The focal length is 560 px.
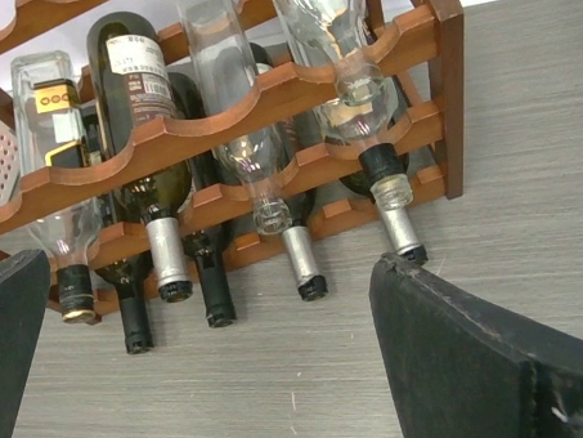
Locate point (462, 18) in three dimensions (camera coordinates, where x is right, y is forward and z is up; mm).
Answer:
(103, 349, 122)

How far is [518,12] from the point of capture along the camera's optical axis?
64.4 cm

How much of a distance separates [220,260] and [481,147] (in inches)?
11.42

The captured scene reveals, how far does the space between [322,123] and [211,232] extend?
18.2cm

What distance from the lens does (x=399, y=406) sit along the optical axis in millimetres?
133

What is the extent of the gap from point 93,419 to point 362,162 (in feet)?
1.290

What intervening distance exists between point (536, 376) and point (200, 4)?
51.6 cm

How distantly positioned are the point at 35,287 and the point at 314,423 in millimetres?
438

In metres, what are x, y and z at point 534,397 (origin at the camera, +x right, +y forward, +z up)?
(0.031, 0.079, -0.023)

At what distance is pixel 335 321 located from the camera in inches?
22.03

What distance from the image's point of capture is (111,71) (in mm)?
498

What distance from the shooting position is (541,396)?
0.078 meters

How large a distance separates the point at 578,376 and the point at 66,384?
62.7 cm

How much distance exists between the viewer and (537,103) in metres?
0.597

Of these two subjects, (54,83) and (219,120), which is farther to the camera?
(54,83)

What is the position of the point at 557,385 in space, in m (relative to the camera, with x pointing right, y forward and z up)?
(0.032, 0.074, -0.020)

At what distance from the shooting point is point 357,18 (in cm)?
36.4

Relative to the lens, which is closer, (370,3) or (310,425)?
(310,425)

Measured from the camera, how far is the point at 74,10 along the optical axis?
19.46 inches

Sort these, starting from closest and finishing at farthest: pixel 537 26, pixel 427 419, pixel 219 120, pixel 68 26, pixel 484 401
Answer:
pixel 484 401, pixel 427 419, pixel 219 120, pixel 68 26, pixel 537 26

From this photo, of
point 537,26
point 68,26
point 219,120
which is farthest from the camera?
point 537,26

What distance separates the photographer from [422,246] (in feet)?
1.744

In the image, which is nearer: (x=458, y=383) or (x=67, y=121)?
(x=458, y=383)
